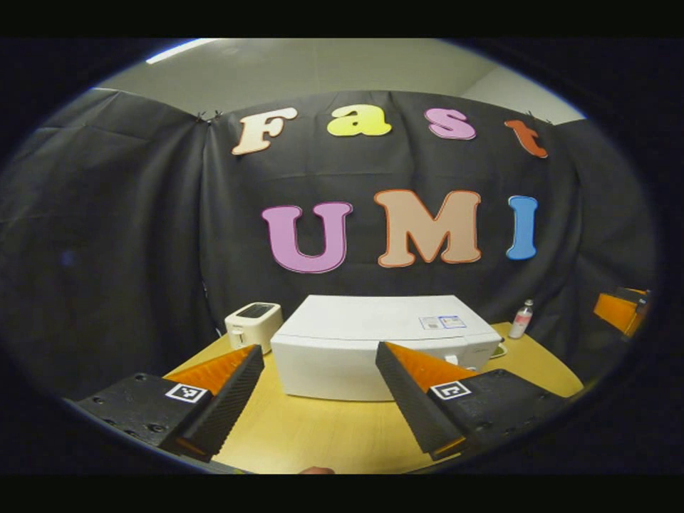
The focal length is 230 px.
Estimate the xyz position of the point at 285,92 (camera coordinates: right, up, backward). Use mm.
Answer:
(-214, 809, -715)

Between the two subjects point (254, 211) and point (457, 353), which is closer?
point (457, 353)

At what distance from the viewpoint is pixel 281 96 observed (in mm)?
718

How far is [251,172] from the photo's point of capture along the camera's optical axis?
2.461ft

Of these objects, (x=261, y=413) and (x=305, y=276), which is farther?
(x=305, y=276)

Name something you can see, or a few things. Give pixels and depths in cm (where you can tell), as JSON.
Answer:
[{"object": "wooden table", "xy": [316, 434]}, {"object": "white toaster", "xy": [254, 324], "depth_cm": 57.6}, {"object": "white microwave", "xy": [359, 335], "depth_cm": 37.4}]

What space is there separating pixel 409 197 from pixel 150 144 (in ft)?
3.031

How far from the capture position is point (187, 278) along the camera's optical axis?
0.710m

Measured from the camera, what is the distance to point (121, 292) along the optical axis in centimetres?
42.4

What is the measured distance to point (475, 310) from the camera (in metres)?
0.689

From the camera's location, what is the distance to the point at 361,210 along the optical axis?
709 millimetres

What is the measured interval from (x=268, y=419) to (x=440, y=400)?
0.468 m

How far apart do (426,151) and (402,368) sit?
0.794m

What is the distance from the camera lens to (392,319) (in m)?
0.436

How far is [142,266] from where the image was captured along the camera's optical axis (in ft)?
1.672

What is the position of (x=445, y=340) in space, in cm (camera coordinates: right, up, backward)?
(17.7, -15.6, -33.0)

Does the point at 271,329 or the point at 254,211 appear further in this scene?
the point at 254,211

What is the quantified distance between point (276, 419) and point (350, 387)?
185 millimetres
